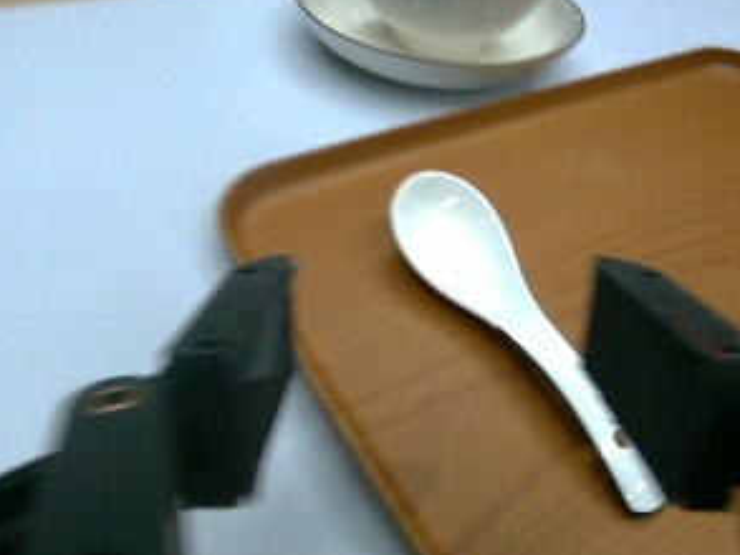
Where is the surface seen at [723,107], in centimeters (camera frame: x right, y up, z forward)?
(20.9, 10.1, 31.3)

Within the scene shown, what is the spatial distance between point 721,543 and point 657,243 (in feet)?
0.423

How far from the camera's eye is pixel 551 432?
0.628 ft

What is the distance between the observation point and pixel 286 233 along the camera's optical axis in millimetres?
236

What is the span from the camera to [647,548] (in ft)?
0.563

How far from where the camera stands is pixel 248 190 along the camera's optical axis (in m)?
0.241

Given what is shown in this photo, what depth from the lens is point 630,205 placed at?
26.3 centimetres

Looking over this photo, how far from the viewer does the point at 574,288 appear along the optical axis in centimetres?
23.3

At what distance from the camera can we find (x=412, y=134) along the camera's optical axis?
26.6cm

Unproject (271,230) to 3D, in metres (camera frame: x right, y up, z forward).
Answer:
(-0.042, 0.020, 0.236)

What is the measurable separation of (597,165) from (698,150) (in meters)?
0.063

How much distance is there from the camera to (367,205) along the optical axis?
247 millimetres

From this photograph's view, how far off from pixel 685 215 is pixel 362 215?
158 mm
